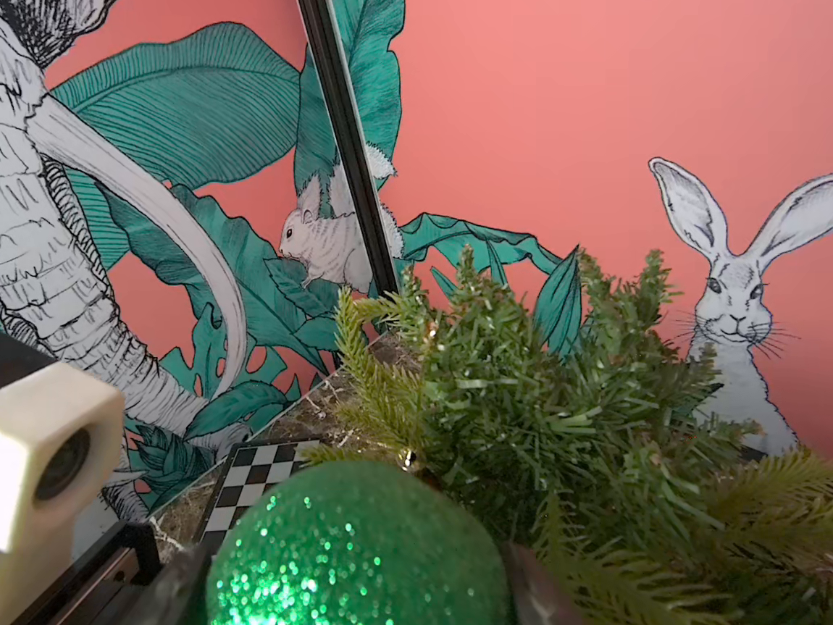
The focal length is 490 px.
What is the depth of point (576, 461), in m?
0.184
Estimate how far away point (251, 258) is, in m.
0.745
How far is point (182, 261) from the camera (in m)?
0.679
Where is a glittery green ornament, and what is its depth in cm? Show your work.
Pixel: (358, 590)
Edge pixels: (207, 592), (509, 592)
Size in the image = 509 - 207 = 302 px
True size ≈ 4.6 cm
Depth = focal length * true size / size in the image = 490 * 4.6 / 302 = 7.5 cm
